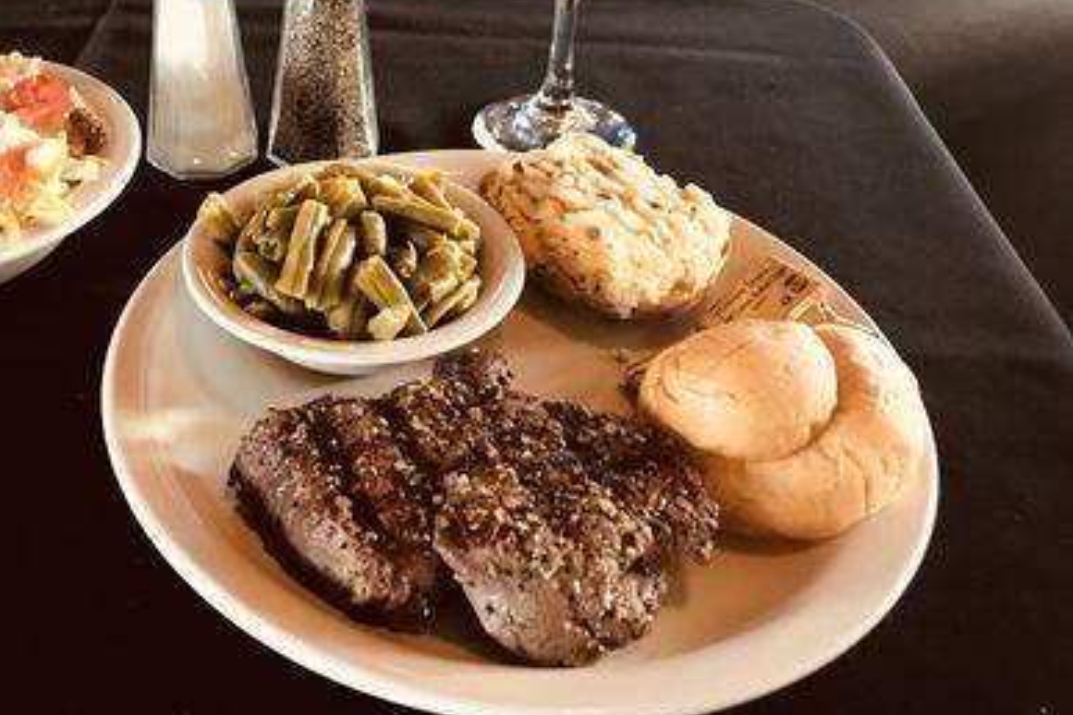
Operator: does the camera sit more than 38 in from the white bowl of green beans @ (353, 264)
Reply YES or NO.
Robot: NO
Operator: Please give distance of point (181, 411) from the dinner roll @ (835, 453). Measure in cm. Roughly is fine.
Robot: 21
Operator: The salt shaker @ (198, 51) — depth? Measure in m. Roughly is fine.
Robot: 0.73
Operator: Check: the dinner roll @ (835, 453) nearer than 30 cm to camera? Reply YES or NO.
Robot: NO
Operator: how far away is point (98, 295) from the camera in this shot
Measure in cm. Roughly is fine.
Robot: 66
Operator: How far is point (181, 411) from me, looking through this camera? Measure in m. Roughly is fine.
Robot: 0.59
